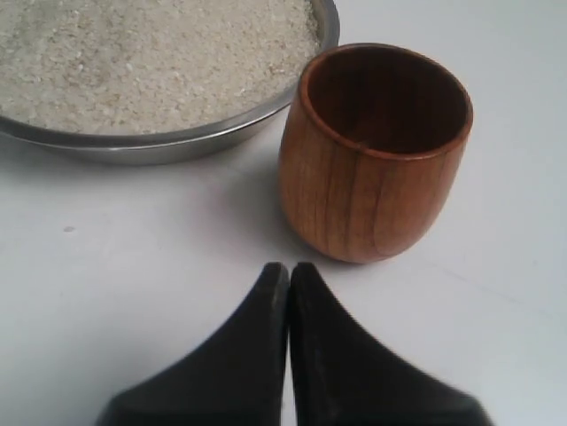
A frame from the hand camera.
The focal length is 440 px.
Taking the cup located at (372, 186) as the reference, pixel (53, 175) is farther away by 0.068 metres.
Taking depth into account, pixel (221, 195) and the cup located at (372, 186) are 0.094 metres apart.
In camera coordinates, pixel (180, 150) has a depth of 0.208 metres.
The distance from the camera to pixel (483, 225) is 0.228 metres.
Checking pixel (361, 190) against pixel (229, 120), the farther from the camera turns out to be pixel (229, 120).
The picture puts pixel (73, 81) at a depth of 0.217 metres.
